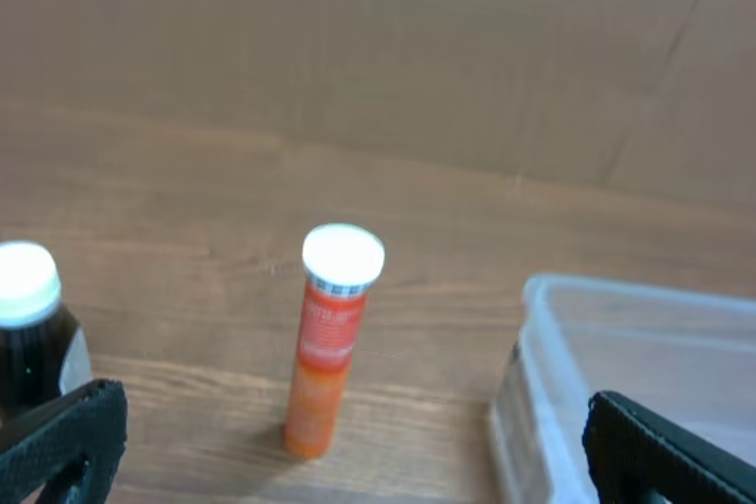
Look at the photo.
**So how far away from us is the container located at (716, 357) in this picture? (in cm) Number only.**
30.1

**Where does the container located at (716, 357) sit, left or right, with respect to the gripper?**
right

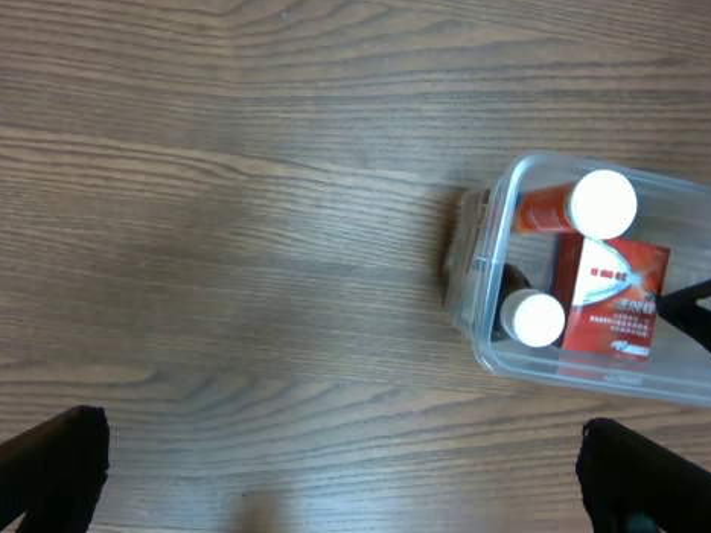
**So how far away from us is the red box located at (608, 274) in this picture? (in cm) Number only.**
35.4

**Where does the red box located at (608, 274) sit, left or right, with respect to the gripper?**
right

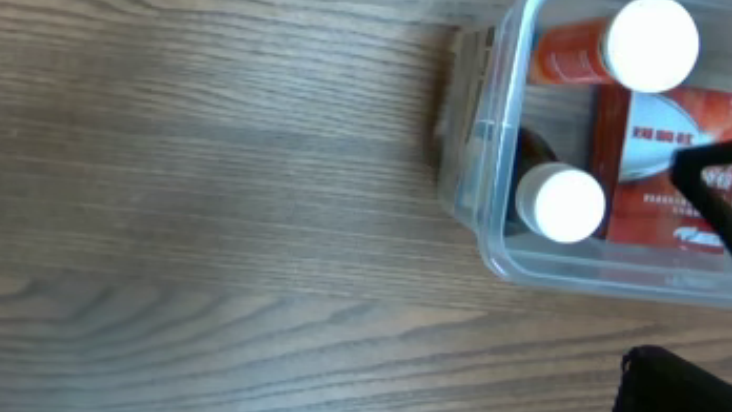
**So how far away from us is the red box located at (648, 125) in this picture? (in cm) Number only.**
35.4

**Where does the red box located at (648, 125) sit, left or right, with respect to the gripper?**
right

